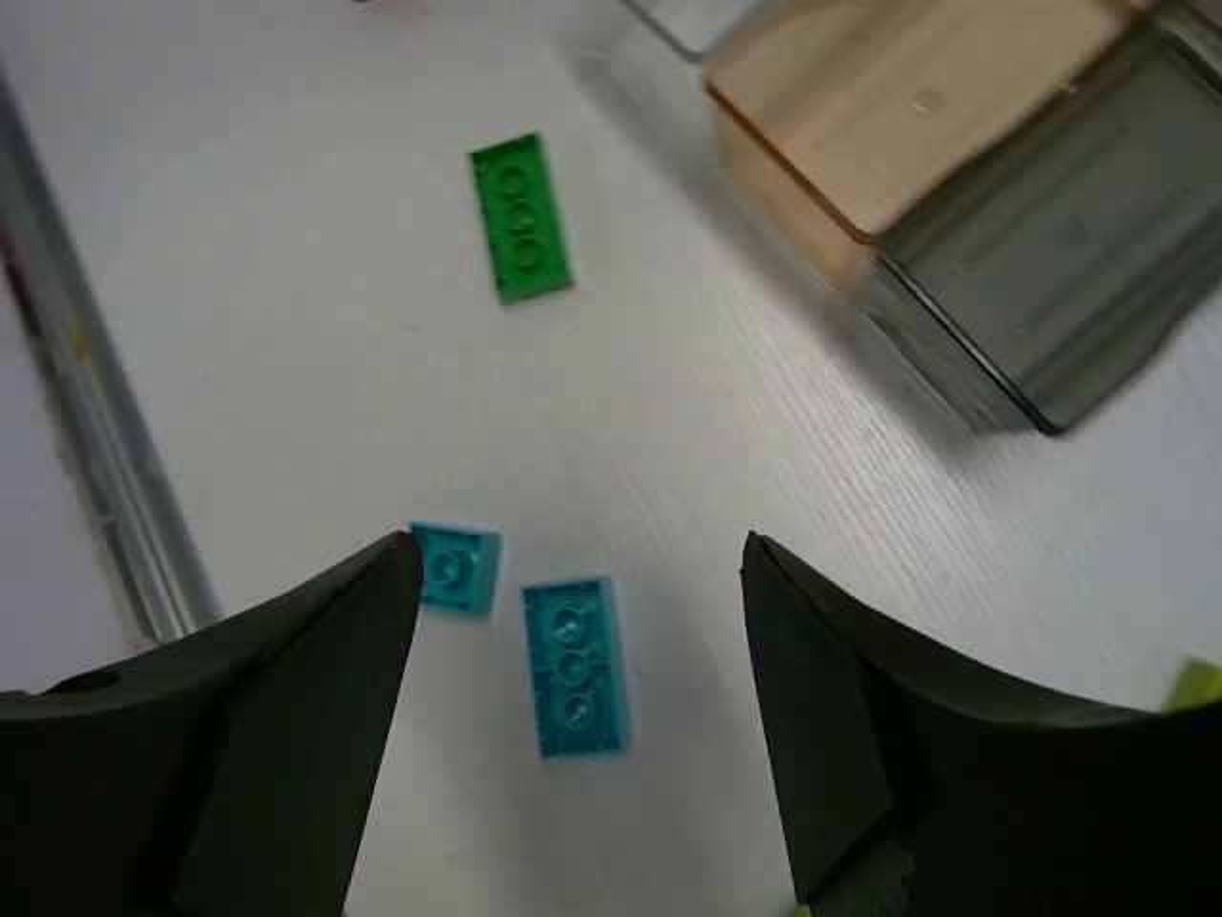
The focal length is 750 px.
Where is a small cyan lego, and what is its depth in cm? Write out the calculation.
Location: (455, 566)
Edges: (446, 609), (457, 528)
Apparent span = √((457 - 446)² + (609 - 528)²) = 82 px
Actual span ≈ 3.2 cm
Depth = focal length · actual span / apparent span = 750 · 3.2 / 82 = 29.3 cm
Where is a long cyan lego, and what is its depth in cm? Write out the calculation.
Location: (575, 665)
Edges: (566, 582), (585, 755)
Apparent span = √((585 - 566)² + (755 - 582)²) = 174 px
Actual span ≈ 6.3 cm
Depth = focal length · actual span / apparent span = 750 · 6.3 / 174 = 27.2 cm
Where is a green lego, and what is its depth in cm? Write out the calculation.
Location: (520, 214)
Edges: (483, 226), (558, 210)
Apparent span = √((558 - 483)² + (226 - 210)²) = 77 px
Actual span ≈ 3.3 cm
Depth = focal length · actual span / apparent span = 750 · 3.3 / 77 = 32.1 cm
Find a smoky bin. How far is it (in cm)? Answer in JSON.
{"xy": [1070, 268], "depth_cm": 27.3}
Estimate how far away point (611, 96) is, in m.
0.313
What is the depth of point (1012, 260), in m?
0.276
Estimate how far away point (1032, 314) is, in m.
0.274
